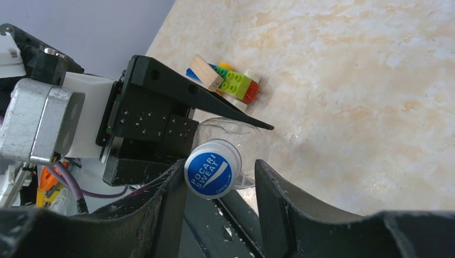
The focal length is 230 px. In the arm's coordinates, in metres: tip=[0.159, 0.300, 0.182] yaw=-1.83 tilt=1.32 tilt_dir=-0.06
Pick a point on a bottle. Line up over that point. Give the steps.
Bottle: pixel (233, 160)
Going straight down, the gripper lands at: (311, 190)
Error right in the picture ~ 0.019 m, ignoring height (the point only appears left of the landing spot because of the viewpoint)
Error up in the picture ~ -0.004 m
Picture right, in the arm's axes = (cos(yaw), sin(yaw)) = (cos(-1.83), sin(-1.83)) = (-0.256, -0.967)
Picture up, in the arm's axes = (-sin(yaw), cos(yaw)) = (0.967, -0.256)
Move = error right * picture right + error up * picture up = 0.019 * (-0.256, -0.967) + (-0.004) * (0.967, -0.256) = (-0.009, -0.017) m
New position = tip + move = (0.159, 0.300) + (-0.009, -0.017) = (0.150, 0.283) m
Distance to move = sqrt((-0.009)**2 + (-0.017)**2) = 0.019 m
Already lined up (within 0.02 m)? 0.019 < 0.02, so yes
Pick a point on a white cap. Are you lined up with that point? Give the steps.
White cap: pixel (213, 161)
Going straight down, the gripper lands at: (311, 190)
Error right in the picture ~ 0.011 m, ignoring height (the point only appears left of the landing spot because of the viewpoint)
Error up in the picture ~ -0.005 m, ignoring height (the point only appears above the landing spot because of the viewpoint)
Picture right, in the arm's axes = (cos(yaw), sin(yaw)) = (cos(-1.83), sin(-1.83)) = (-0.256, -0.967)
Picture up, in the arm's axes = (-sin(yaw), cos(yaw)) = (0.967, -0.256)
Move = error right * picture right + error up * picture up = 0.011 * (-0.256, -0.967) + (-0.005) * (0.967, -0.256) = (-0.008, -0.009) m
New position = tip + move = (0.159, 0.300) + (-0.008, -0.009) = (0.151, 0.291) m
Distance to move = sqrt((-0.008)**2 + (-0.009)**2) = 0.012 m
Lined up (within 0.02 m)? 0.012 < 0.02, so yes
